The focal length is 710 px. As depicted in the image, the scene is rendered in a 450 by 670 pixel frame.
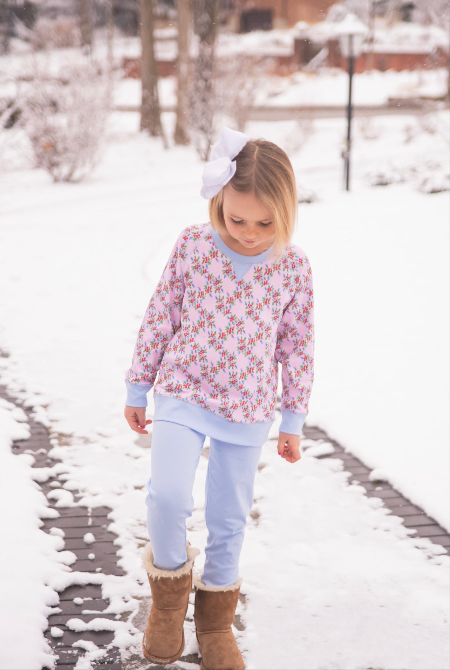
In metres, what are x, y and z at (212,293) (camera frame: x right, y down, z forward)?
(-0.03, -0.11, 1.85)

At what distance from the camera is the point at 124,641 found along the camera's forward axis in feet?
6.90

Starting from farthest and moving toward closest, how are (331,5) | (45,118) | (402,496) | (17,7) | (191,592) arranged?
(331,5)
(45,118)
(17,7)
(402,496)
(191,592)

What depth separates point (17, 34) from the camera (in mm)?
8867

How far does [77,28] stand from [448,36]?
19.3 ft

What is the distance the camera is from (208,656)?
1961 millimetres

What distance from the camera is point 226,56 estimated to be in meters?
14.0

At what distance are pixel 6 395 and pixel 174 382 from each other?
7.75ft

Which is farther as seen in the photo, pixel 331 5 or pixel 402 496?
pixel 331 5

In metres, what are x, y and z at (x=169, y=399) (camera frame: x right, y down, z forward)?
(-0.15, 0.17, 1.86)

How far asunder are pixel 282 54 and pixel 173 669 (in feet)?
50.9

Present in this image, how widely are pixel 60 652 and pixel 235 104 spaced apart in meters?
12.2

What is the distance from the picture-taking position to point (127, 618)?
2.21 meters

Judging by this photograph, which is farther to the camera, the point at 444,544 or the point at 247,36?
the point at 247,36

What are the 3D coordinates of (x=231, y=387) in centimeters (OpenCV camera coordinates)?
(2, 14, 187)

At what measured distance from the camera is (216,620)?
78.0 inches

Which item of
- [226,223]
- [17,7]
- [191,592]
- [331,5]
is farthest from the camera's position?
[331,5]

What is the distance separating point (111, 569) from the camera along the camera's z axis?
2467mm

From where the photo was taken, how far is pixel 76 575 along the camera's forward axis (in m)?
2.40

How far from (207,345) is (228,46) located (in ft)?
45.9

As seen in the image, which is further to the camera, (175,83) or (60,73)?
(175,83)

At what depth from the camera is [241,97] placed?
13.5 m

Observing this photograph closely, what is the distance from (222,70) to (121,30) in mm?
2032
